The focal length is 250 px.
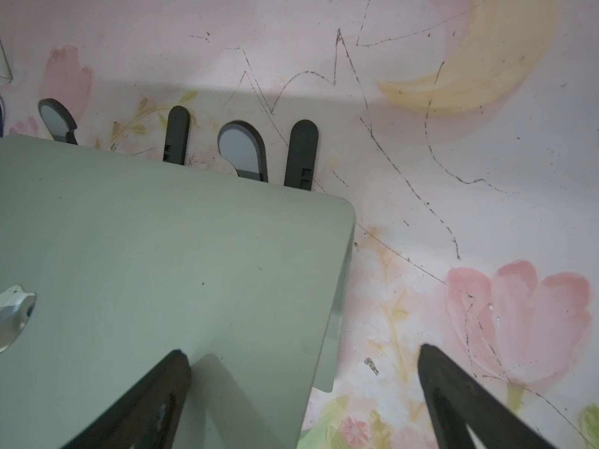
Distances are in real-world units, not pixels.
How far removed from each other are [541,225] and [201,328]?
261 mm

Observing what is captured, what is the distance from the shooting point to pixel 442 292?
230 mm

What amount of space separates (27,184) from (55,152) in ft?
0.09

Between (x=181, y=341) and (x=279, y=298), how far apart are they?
0.05 m

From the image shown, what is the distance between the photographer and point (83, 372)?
117mm

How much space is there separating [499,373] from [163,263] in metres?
0.28

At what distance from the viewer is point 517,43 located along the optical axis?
0.659 feet

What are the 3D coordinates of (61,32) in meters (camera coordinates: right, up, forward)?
(-0.356, 0.269, 0.373)

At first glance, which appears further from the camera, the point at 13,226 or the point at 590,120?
the point at 590,120

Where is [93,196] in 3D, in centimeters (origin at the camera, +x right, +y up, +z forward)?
(-13.4, 1.7, 16.3)

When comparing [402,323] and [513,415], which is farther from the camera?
[402,323]

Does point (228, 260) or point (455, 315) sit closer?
point (228, 260)

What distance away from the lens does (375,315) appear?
25.0 cm

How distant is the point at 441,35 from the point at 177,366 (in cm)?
29.3

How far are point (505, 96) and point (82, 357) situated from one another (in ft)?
1.07

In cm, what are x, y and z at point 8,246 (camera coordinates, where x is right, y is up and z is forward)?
(-18.2, -1.2, 15.8)

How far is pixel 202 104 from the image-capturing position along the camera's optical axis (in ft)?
0.99

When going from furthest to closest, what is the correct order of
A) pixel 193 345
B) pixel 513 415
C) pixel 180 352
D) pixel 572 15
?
1. pixel 572 15
2. pixel 193 345
3. pixel 180 352
4. pixel 513 415

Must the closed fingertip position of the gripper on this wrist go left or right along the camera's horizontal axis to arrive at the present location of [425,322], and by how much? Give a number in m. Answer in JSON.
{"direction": "right", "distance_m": 0.117}

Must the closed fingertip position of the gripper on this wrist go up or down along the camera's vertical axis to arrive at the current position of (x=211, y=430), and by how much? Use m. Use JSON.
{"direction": "down", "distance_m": 0.024}

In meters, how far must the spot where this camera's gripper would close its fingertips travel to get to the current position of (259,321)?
0.03

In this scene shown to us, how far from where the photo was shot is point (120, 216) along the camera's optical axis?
15.4 centimetres

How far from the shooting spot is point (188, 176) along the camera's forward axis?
15.7 cm

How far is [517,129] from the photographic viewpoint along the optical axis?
205 millimetres

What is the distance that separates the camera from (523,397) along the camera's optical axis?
0.705 feet

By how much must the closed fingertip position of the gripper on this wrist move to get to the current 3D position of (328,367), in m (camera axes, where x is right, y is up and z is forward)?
(0.027, -0.082, 0.152)

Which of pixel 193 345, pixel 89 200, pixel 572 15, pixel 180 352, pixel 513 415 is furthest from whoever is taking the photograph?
pixel 572 15
